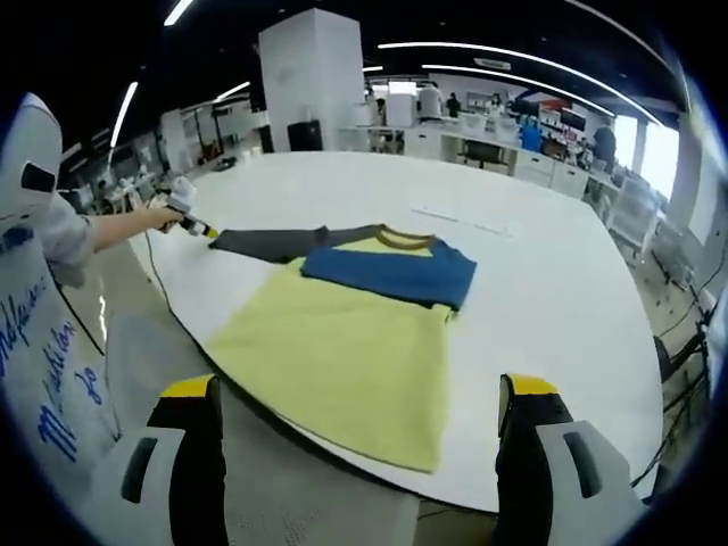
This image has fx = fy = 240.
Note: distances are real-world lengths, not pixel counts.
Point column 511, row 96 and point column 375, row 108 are 515.8 cm apart.
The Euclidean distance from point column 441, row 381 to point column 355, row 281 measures 22.7 cm.
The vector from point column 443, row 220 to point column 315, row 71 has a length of 285.4 cm.
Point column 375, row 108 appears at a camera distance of 229.9 cm.
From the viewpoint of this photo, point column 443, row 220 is 59.0 cm away.
